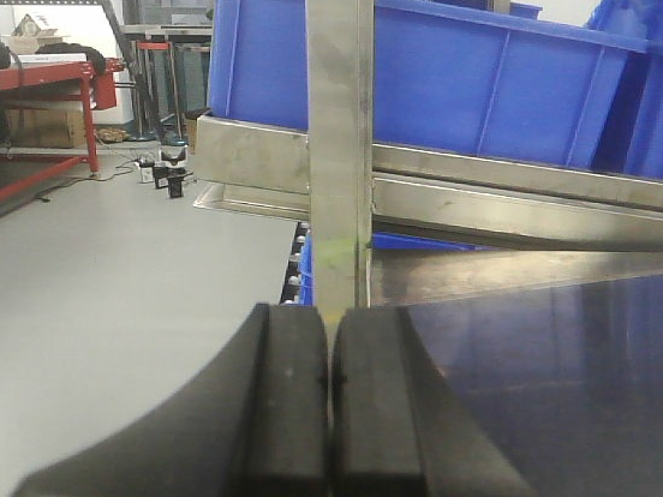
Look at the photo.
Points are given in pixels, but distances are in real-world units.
Query: Report the point-to-point distance between the spot at 84,342 and the spot at 248,148.
Result: 155.0 cm
Query: If I'm looking through this camera, how far away is the spot at 99,256?
Result: 265.5 cm
Query: Estimate the camera's range to the spot at 248,148.
Result: 63.9 cm
Query: Which is closest to the camera between the spot at 141,372 and the spot at 580,491?
Result: the spot at 580,491
Query: Would you say the spot at 84,342 lies more than 100 cm from where the camera is?
Result: yes
